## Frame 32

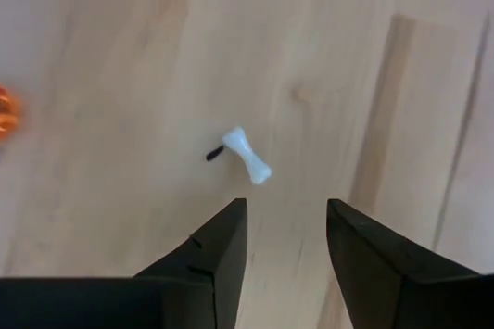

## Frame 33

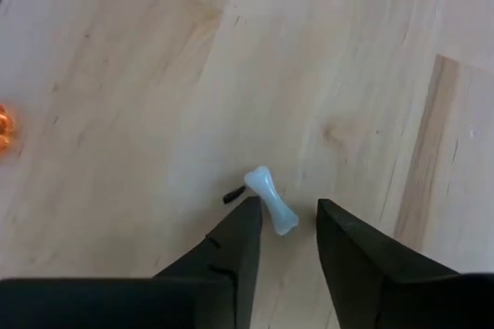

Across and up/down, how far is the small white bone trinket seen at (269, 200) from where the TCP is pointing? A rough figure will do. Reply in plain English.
The in-plane displacement between the gripper axis and the small white bone trinket seen at (269, 200) amounts to 0.01 m left and 0.01 m up.

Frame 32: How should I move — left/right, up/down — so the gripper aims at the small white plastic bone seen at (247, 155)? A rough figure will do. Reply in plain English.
Along its own axes, the gripper should go toward the small white plastic bone seen at (247, 155) by 0.02 m left and 0.02 m up.

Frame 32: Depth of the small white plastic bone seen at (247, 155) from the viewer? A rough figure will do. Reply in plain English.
The range from the camera to the small white plastic bone seen at (247, 155) is 0.13 m.

